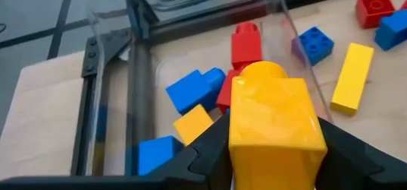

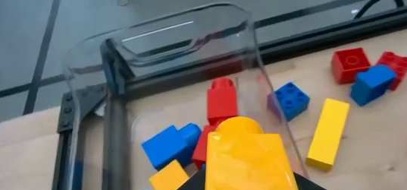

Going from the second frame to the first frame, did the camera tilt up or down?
down
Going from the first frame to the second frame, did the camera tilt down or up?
up
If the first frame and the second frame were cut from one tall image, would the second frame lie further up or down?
up
